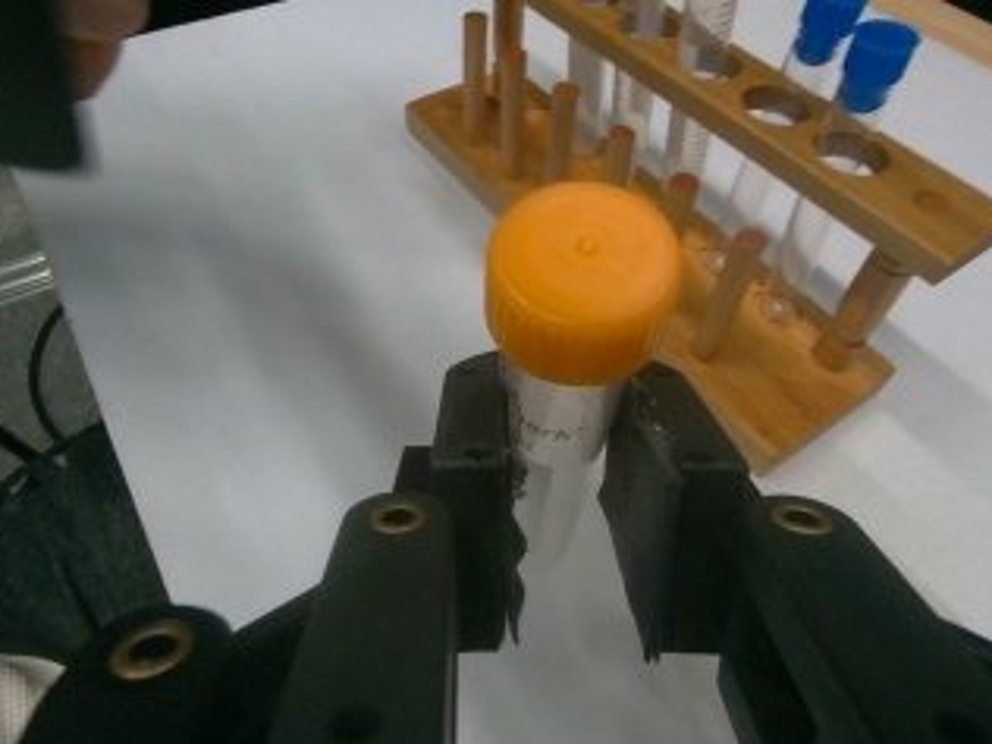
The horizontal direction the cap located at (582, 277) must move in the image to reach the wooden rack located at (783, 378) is right.
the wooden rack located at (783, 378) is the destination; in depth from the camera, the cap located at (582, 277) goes farther
